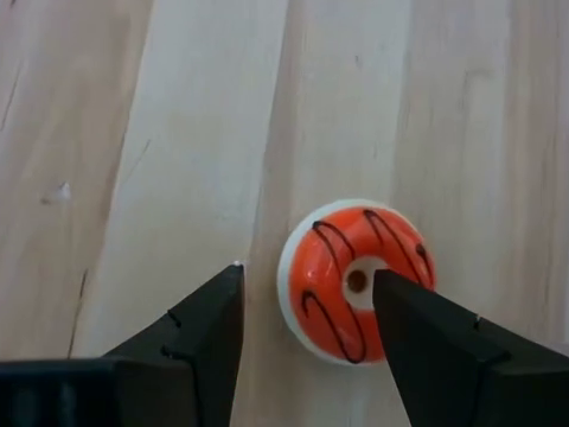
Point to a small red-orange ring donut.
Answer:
(357, 279)

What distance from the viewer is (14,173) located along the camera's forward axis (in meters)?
0.107

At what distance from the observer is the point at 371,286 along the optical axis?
0.113 m

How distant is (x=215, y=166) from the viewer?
0.396 feet

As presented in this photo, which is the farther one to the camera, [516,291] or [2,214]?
[516,291]

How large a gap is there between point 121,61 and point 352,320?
0.339ft

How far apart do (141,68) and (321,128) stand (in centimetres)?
6.0

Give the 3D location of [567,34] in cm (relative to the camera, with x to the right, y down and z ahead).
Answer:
(11.8, -7.4, 16.0)

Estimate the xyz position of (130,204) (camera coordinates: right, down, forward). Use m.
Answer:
(-0.046, -0.003, 0.113)

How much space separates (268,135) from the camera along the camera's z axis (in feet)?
0.412

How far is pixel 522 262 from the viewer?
144 millimetres

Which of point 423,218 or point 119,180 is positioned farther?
point 423,218

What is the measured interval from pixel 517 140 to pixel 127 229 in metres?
0.145

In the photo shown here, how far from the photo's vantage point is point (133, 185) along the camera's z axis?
0.114m

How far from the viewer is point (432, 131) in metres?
0.140

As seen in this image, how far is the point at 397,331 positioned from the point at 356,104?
0.258 ft

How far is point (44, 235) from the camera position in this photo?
0.107 m

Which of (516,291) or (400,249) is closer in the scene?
(400,249)
